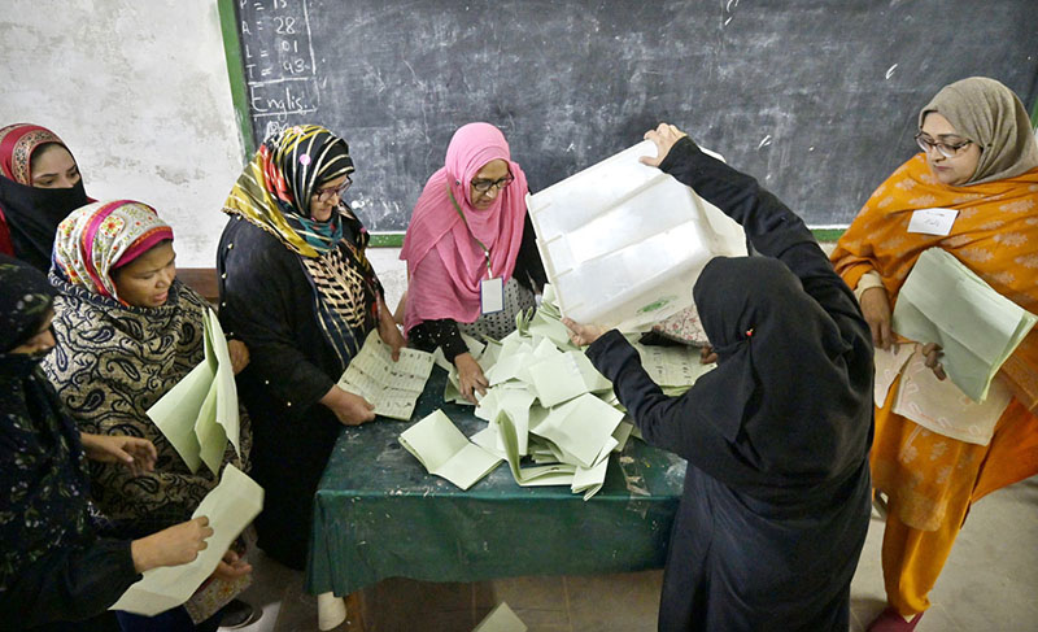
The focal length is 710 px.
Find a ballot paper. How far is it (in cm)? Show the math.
Position in the image: (203, 405)
Endpoints: (192, 471), (216, 314)
Size in the image = √((216 − 192)² + (471 − 314)²) = 159 px
Physical size ≈ 37.0 cm
Distance = focal length × physical size / size in the image = 710 × 37.0 / 159 = 165.2 cm
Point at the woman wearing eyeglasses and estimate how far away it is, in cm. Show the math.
Position in the image: (299, 319)
Endpoints: (295, 565), (299, 129)
Size in the image = √((299 − 295)² + (565 − 129)²) = 436 px
Physical size ≈ 124.7 cm
Distance = focal length × physical size / size in the image = 710 × 124.7 / 436 = 203.1 cm
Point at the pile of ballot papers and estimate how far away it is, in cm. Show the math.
Position in the image: (541, 408)
Endpoints: (409, 449), (710, 366)
Size in the image = √((710 − 409)² + (449 − 366)²) = 312 px
Physical size ≈ 84.6 cm
Distance = focal length × physical size / size in the image = 710 × 84.6 / 312 = 192.5 cm
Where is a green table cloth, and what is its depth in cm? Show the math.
Position in the image: (483, 515)
Endpoints: (314, 513), (672, 515)
Size in the image = √((672 − 314)² + (515 − 513)²) = 358 px
Physical size ≈ 93.0 cm
Distance = focal length × physical size / size in the image = 710 × 93.0 / 358 = 184.4 cm
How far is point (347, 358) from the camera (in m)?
2.209
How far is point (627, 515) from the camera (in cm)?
182.5
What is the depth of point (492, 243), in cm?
247.1
